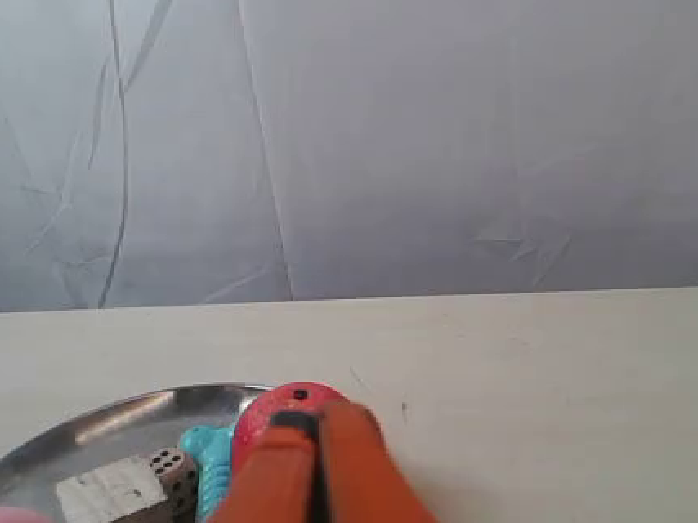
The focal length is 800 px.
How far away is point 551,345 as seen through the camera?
0.61 meters

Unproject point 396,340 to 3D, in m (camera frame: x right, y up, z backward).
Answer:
(0.038, -0.063, -0.641)

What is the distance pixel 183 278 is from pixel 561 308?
436 millimetres

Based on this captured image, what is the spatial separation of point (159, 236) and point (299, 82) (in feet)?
0.80

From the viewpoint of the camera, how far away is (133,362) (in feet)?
2.17

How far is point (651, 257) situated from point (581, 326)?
19.6 cm

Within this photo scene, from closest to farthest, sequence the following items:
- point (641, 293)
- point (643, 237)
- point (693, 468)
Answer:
point (693, 468)
point (641, 293)
point (643, 237)

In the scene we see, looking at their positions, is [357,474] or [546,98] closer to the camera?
[357,474]

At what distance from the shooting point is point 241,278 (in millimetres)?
890

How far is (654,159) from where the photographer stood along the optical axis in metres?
0.74

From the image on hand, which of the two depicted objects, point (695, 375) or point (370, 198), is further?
point (370, 198)

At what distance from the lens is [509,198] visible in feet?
2.58

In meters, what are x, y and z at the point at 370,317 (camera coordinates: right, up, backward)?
(0.018, -0.048, -0.683)

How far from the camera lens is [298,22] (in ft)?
2.49

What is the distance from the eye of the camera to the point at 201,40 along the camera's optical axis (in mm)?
788

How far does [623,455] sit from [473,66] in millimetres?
395

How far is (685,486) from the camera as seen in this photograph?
45.3cm

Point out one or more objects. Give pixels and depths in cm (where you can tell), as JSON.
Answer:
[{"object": "plate", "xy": [93, 429], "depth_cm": 55.4}, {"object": "block", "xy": [111, 497], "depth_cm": 41.4}, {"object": "red ball", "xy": [291, 401]}, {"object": "small white die", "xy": [170, 469], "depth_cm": 46.4}]
